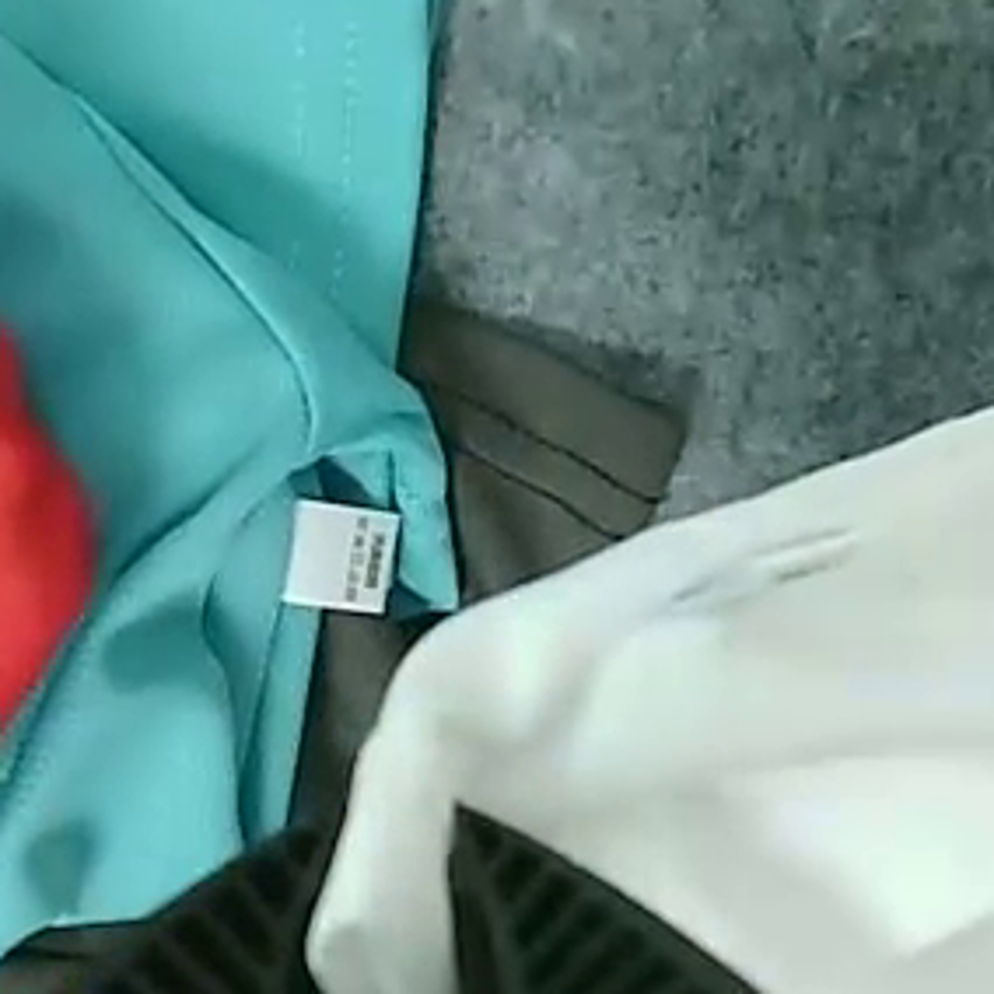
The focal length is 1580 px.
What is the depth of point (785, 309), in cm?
21.3
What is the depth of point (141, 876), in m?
0.192
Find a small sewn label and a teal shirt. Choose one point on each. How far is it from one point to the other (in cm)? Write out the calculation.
Small sewn label: pixel (344, 547), depth ≈ 20.0 cm
Teal shirt: pixel (134, 103), depth ≈ 20.6 cm
Difference in the image plane ≈ 6.4 cm
Depth difference = 20.6 − 20.0 = 0.6 cm
Total distance = √(difference in the image plane² + depth difference²) = √(6.4² + 0.6²) = 6.4 cm
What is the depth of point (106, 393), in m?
0.184
